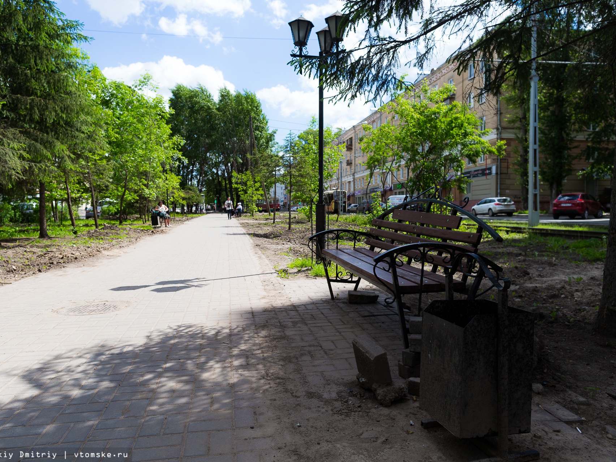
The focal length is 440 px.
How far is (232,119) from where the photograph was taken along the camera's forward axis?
55.0 meters

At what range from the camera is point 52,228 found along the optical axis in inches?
797

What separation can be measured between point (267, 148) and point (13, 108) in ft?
146

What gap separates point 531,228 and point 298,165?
962 centimetres

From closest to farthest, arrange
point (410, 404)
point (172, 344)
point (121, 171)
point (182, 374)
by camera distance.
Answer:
1. point (410, 404)
2. point (182, 374)
3. point (172, 344)
4. point (121, 171)

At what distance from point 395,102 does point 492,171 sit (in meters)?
26.2

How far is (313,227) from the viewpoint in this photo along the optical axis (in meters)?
21.8

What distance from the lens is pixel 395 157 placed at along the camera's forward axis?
16700 mm

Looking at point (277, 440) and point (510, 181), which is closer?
point (277, 440)

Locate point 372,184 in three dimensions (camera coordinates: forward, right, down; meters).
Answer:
(71.07, 10.50, -7.52)

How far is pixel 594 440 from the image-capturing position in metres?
2.45

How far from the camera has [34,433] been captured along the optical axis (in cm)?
254

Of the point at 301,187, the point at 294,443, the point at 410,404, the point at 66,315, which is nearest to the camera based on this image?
the point at 294,443

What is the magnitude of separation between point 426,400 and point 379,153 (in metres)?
15.2

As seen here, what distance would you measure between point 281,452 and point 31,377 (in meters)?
2.25

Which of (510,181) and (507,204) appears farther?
(510,181)

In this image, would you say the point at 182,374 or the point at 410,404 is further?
the point at 182,374

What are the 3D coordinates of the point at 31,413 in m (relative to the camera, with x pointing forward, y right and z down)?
(2.79, -1.78, 1.17)

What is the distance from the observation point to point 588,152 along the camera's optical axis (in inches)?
1276

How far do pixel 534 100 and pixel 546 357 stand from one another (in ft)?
70.1

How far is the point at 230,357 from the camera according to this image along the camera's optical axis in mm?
3811

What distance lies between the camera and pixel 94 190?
72.5 feet

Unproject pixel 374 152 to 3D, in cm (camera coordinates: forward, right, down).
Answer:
(1734, 263, -310)
